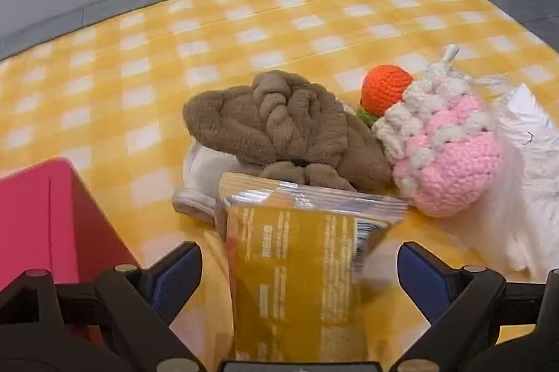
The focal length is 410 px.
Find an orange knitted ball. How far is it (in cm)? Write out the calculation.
Pixel: (384, 84)
Edge pixels: (367, 112), (397, 66)
Size in the image = sqrt((397 - 367)**2 + (112 - 66)**2) = 55 px
Physical size ~ 4.1 cm
Depth = focal length * physical size / size in the image = 410 * 4.1 / 55 = 30.6 cm
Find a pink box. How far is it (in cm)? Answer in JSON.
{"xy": [39, 210], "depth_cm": 12.5}
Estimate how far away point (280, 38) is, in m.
0.41
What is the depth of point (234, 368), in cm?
6.1
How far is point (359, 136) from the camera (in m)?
0.27
